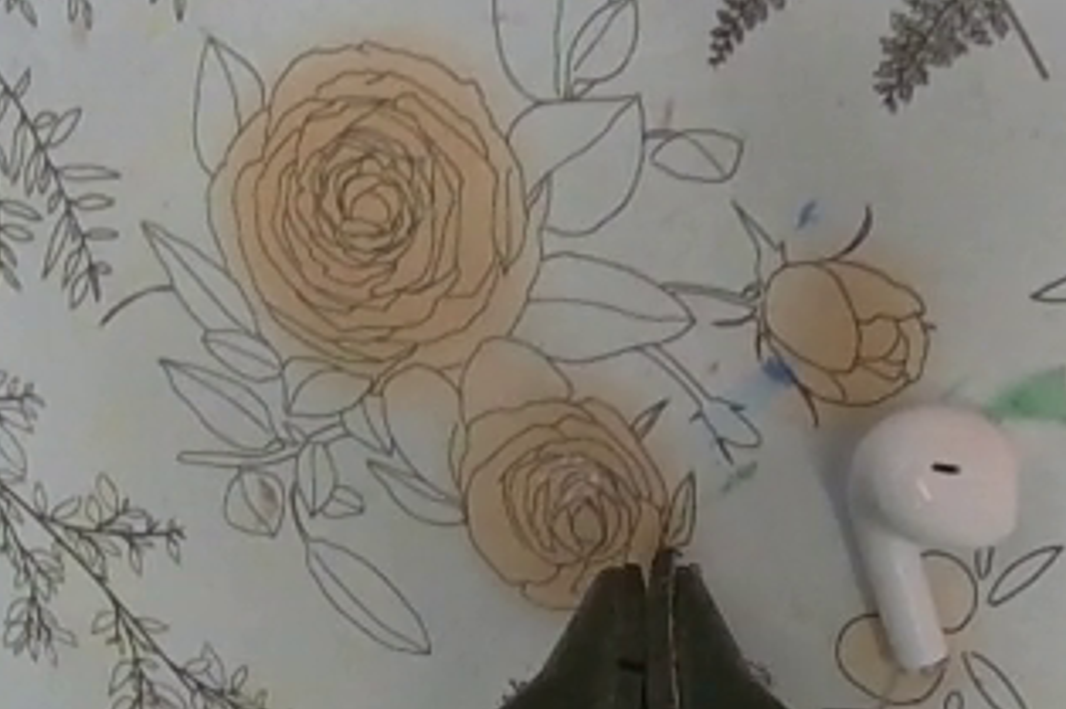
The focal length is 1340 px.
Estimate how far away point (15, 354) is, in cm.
17.5
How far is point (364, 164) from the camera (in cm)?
15.7
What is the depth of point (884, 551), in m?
0.151
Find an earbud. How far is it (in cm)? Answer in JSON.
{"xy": [938, 463], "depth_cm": 14.5}
